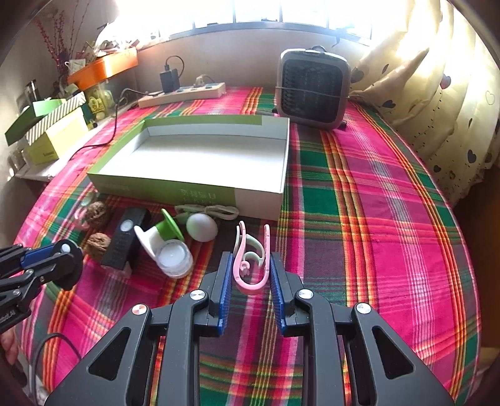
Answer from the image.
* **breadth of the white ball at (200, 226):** 1.0 inches
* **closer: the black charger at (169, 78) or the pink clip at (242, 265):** the pink clip
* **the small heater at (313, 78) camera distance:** 8.9 inches
